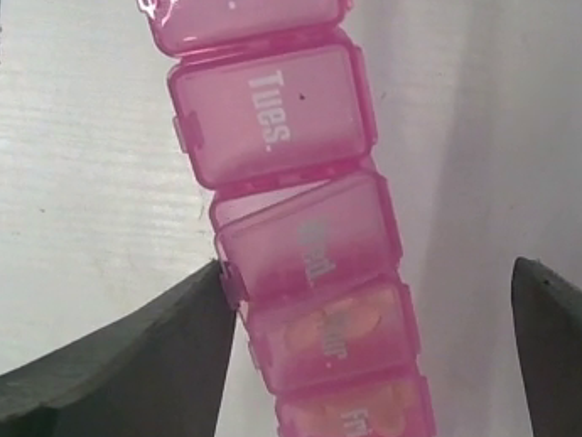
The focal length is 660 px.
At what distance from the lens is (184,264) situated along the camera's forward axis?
228mm

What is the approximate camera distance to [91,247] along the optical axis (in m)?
0.236

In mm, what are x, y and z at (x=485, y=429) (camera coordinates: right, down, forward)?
(63, 69, 210)

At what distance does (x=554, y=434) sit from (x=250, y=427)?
134 mm

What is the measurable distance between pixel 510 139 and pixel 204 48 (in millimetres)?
109

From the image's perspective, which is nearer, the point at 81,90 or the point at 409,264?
the point at 409,264

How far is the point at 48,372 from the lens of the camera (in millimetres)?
91

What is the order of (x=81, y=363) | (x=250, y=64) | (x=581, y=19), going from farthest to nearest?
1. (x=581, y=19)
2. (x=250, y=64)
3. (x=81, y=363)

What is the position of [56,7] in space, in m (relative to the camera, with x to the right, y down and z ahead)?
(-0.078, -0.071, 0.230)

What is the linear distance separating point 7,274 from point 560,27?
204mm

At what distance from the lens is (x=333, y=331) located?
155 millimetres

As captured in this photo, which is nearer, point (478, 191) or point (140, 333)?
point (140, 333)

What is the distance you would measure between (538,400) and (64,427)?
0.089 meters

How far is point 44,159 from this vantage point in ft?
0.776

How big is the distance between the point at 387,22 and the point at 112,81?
9.4 centimetres

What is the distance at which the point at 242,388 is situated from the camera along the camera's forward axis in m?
0.228

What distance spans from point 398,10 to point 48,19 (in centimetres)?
11.8

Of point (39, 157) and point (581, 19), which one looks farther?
point (39, 157)

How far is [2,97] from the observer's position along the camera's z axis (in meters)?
0.238

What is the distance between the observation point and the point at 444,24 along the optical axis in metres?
0.201

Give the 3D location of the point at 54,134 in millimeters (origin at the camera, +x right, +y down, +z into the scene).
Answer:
(-79, -29, 235)

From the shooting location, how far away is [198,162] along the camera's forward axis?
14.2 cm

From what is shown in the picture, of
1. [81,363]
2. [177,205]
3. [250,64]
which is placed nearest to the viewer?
[81,363]
